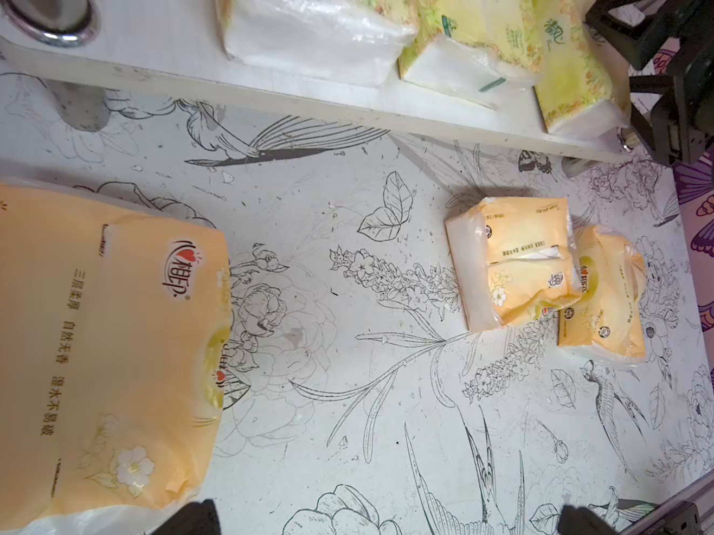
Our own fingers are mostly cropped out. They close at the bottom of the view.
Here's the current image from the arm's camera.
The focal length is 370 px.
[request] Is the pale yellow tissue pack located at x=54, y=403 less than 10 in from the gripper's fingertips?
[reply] Yes
